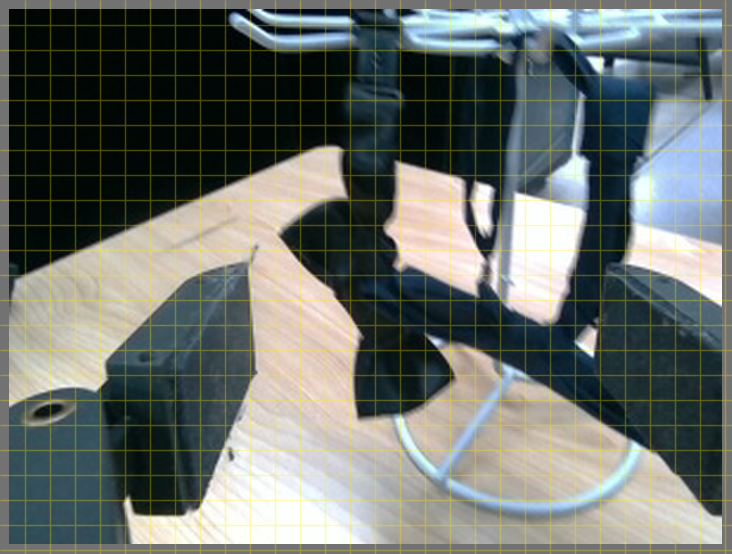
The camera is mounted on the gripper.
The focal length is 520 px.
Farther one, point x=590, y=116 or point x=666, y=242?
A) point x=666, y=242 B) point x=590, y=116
A)
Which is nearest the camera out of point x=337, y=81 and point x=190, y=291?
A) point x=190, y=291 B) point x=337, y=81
A)
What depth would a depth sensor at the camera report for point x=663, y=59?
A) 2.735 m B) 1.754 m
A)
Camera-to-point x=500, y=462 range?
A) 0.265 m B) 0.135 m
A)
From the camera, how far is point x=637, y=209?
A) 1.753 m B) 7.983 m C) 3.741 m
A)
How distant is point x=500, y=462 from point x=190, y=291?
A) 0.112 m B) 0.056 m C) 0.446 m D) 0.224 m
D)
